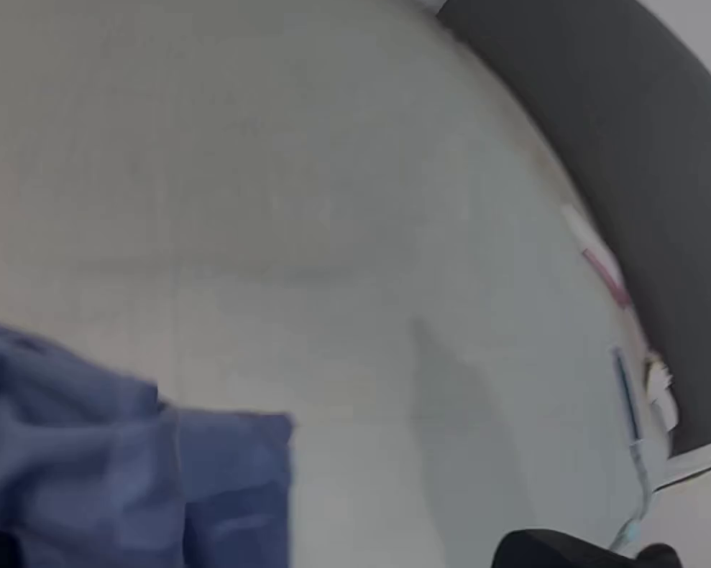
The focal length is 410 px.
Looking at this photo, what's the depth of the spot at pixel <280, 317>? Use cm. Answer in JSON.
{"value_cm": 20.9}
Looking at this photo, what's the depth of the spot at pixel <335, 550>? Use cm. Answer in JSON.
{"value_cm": 16.3}
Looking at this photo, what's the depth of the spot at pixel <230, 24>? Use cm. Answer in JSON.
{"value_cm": 33.6}
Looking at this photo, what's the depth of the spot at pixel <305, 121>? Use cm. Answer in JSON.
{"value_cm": 31.8}
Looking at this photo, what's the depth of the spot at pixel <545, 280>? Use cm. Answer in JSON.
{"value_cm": 54.0}
